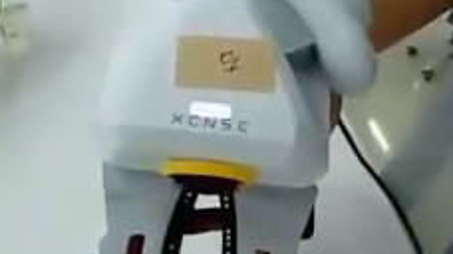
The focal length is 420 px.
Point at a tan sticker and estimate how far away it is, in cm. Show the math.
Position in the image: (209, 62)
Endpoints: (178, 62), (275, 66)
Apparent size = √((275 - 178)² + (66 - 62)²) = 97 px
Physical size ≈ 2.5 cm
Depth = focal length · physical size / apparent size = 420 · 2.5 / 97 = 10.8 cm
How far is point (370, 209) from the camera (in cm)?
34.2
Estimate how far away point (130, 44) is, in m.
0.114
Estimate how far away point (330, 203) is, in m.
0.355
